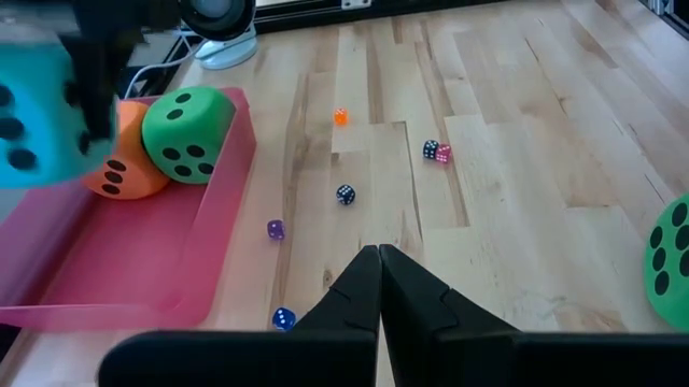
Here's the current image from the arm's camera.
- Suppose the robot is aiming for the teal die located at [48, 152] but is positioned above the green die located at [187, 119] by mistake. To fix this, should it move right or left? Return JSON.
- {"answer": "left"}
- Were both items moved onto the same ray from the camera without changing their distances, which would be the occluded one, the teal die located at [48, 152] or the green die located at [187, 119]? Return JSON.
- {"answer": "the green die"}
